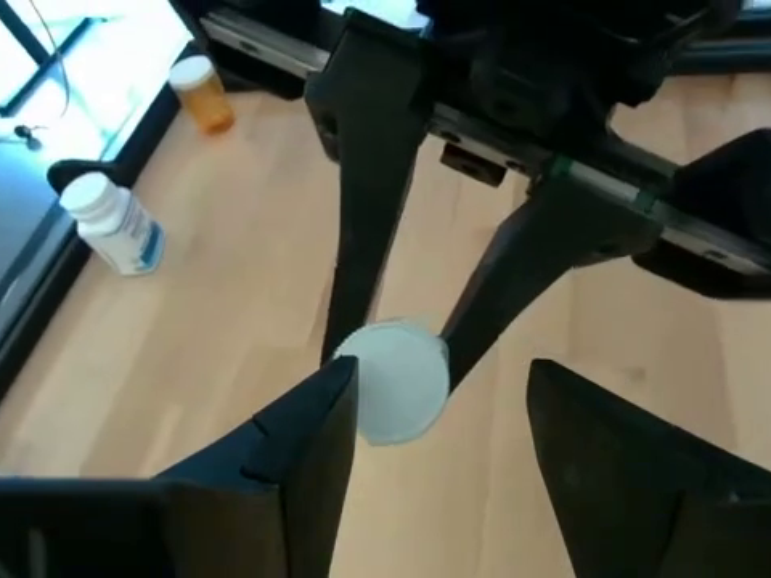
Moving the white-capped medicine bottle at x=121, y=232 toward the white cap at x=399, y=352: is that a move to the left or to the right in this view?

Right.

does moving the white-capped medicine bottle to the white cap at x=399, y=352 mean bringing it closer to the camera or farther from the camera?

Closer.

Which way does the white cap at x=399, y=352 have to go in the picture to reach the white-capped medicine bottle? Up or down?

Up.

